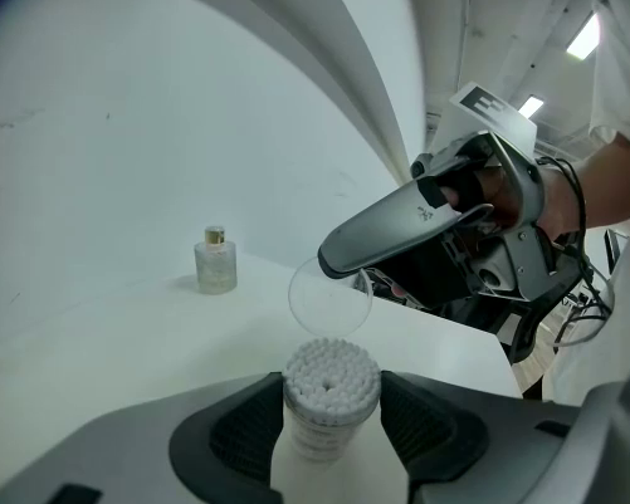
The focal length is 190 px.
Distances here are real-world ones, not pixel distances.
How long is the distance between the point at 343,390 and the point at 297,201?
0.641 meters

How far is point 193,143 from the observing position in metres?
0.321

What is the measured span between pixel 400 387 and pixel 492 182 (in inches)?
5.21

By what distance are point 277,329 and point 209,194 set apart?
32.4 centimetres

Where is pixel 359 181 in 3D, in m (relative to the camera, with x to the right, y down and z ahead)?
(0.260, -0.430, 1.113)

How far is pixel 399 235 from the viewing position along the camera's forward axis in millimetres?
86

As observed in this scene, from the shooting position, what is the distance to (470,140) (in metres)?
0.085

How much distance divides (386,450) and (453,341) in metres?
0.205

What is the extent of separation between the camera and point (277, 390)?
7.6 centimetres

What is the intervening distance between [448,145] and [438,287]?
11.3cm

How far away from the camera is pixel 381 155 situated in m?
1.396

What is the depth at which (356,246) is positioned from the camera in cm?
9.6

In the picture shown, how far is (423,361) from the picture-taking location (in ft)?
0.620

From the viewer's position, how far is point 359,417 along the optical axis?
66mm

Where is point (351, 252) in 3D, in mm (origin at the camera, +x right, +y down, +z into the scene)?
(19, 0, 97)

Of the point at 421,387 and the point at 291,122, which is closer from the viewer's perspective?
the point at 421,387

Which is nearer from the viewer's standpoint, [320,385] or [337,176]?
[320,385]

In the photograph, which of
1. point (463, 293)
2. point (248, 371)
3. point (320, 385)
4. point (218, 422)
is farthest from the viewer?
point (248, 371)

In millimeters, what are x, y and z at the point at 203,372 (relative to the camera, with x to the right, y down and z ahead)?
(-113, 115, 151)

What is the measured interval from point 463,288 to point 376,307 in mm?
184

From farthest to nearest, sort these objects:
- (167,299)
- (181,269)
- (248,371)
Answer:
(181,269), (167,299), (248,371)

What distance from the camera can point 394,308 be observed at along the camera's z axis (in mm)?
306

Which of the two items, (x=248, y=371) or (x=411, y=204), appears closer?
(x=411, y=204)
